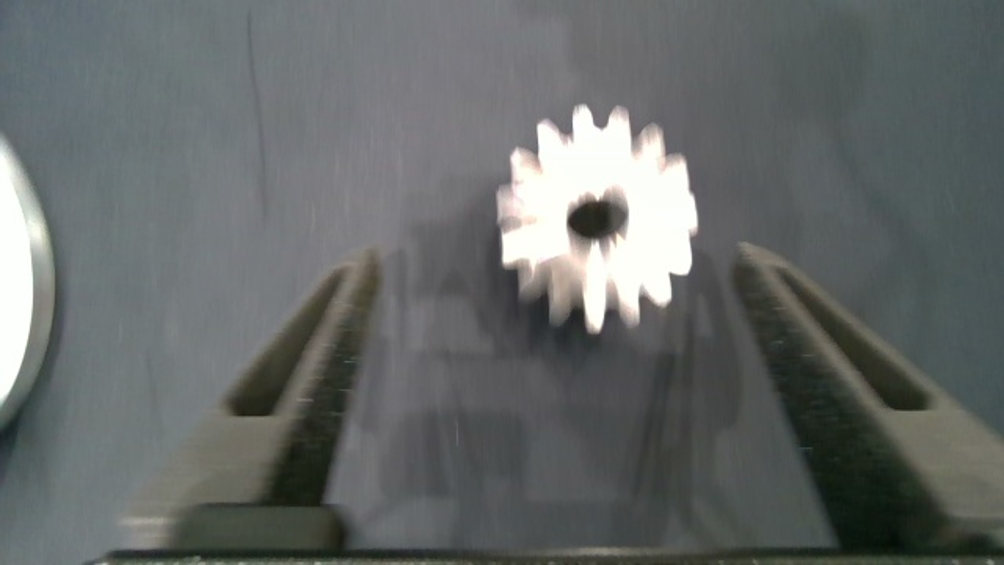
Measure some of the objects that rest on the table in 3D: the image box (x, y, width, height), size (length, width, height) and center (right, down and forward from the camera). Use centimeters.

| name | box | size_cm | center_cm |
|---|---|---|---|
| white plastic gear | [497, 105, 201, 228] | [5.8, 5.2, 2.6] | [2.6, -1.8, 14.2] |

